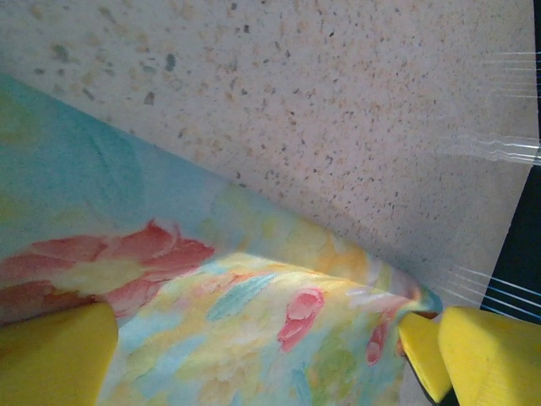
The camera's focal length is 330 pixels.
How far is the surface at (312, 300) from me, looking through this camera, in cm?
About 15.6 cm
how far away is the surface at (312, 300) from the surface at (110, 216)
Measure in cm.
About 10.6 cm
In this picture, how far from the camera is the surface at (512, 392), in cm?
About 6.6 cm
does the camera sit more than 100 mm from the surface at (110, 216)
No
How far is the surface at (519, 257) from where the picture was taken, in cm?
About 59.5 cm
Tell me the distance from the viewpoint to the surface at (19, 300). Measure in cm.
About 7.5 cm
